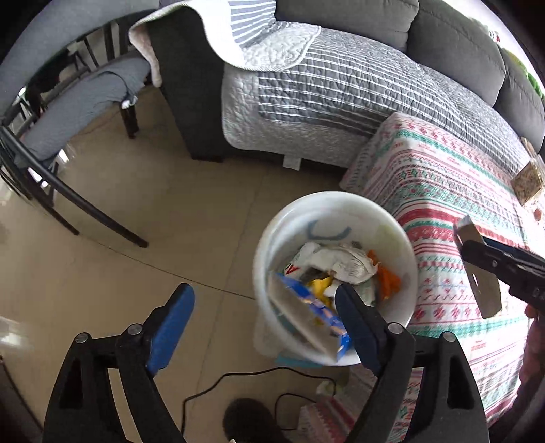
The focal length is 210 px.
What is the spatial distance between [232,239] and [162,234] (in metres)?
0.23

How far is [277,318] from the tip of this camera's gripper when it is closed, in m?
0.07

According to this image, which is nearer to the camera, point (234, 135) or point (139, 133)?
point (234, 135)

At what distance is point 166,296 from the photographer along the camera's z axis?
51.5 cm

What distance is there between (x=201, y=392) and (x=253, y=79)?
2.501ft

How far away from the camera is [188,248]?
1.889ft

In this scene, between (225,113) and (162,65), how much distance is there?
0.23m

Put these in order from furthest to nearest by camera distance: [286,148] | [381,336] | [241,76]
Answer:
[286,148], [241,76], [381,336]

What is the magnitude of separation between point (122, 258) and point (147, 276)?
12.7 centimetres

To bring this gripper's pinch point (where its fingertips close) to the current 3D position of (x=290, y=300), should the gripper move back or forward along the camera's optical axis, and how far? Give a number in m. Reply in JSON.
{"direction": "forward", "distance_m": 0.053}

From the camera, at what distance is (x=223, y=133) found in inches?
22.25

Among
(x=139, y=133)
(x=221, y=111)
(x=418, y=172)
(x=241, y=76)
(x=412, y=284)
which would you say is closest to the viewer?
(x=412, y=284)

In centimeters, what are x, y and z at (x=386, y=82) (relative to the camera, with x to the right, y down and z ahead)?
(25.8, -31.7, 31.2)

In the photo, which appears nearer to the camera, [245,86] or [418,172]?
[418,172]

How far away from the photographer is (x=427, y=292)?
0.18m

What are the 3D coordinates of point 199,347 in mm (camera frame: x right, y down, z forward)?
(-173, 302, 458)

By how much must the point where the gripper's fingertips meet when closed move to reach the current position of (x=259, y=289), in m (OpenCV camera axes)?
(-0.007, 0.023, 0.064)

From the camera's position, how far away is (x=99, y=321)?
0.46 m

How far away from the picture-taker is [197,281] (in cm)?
53.4

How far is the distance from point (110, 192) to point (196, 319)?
0.62m

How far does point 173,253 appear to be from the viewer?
569mm

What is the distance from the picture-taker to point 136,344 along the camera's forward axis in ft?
0.19

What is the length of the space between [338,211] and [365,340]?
22.1cm

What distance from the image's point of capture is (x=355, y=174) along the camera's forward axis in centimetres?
47.9

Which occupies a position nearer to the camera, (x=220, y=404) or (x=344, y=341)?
(x=344, y=341)

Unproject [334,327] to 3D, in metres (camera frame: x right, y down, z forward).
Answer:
(0.056, 0.081, 0.153)

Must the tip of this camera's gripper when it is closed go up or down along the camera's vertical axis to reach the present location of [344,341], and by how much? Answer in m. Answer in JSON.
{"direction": "down", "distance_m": 0.059}
